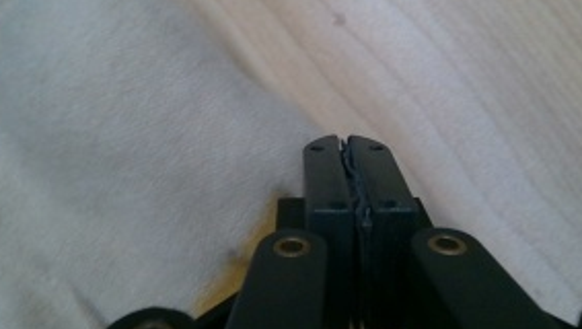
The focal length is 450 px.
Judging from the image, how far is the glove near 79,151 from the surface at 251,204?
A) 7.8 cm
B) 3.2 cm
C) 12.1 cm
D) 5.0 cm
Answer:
D
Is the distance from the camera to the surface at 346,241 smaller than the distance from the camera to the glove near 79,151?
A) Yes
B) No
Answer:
A
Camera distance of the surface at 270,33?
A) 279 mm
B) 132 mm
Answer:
B
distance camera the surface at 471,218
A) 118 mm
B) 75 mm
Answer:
A
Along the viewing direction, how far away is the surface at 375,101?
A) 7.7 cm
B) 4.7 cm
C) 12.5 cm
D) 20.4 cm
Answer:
C
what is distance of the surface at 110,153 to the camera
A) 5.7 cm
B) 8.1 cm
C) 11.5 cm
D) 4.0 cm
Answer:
C
